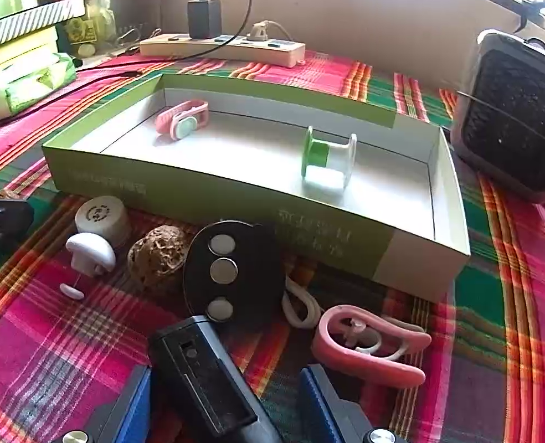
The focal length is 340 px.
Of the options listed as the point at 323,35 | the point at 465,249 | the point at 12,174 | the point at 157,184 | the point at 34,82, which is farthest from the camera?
the point at 323,35

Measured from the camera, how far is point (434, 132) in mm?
238

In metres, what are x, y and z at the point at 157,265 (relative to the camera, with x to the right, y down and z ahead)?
(-0.045, 0.017, 0.128)

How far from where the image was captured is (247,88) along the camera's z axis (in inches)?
10.58

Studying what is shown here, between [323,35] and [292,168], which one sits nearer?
[292,168]

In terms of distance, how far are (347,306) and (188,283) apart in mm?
63

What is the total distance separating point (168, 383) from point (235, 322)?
40 mm

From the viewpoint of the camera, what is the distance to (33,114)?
314mm

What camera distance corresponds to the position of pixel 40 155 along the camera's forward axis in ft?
0.786

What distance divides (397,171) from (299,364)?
0.169m

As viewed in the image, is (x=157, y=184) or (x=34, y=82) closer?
(x=157, y=184)

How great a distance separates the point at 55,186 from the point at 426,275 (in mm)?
233

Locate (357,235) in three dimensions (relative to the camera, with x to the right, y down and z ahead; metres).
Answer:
(0.037, 0.005, 0.144)

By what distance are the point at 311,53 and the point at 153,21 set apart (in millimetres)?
355

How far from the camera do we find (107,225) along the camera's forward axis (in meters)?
0.150

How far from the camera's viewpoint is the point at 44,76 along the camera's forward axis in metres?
0.341

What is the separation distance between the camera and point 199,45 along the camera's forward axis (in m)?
0.455

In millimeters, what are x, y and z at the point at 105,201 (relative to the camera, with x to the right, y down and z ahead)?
(-86, -13, 163)

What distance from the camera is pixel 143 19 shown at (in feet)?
1.923

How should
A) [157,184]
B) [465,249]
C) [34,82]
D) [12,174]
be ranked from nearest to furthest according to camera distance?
[465,249] < [157,184] < [12,174] < [34,82]

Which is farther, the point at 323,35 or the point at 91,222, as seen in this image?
the point at 323,35

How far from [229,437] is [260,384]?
0.035m

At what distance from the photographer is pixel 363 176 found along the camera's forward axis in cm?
22.9
